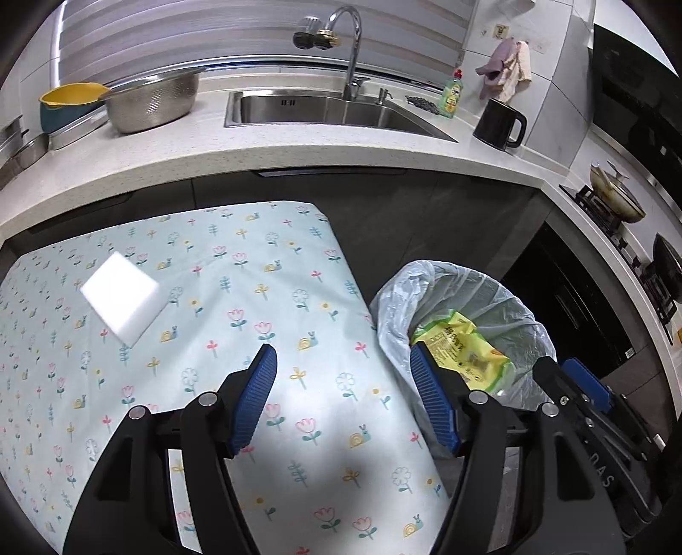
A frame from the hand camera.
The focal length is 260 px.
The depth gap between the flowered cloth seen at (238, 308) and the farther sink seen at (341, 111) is 0.512 meters.
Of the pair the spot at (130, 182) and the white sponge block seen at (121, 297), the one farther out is the spot at (130, 182).
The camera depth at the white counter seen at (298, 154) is 0.381 meters.
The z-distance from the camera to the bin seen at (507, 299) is 0.322 meters.
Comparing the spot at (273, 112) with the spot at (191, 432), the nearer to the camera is the spot at (191, 432).
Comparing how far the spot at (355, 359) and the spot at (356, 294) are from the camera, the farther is the spot at (356, 294).
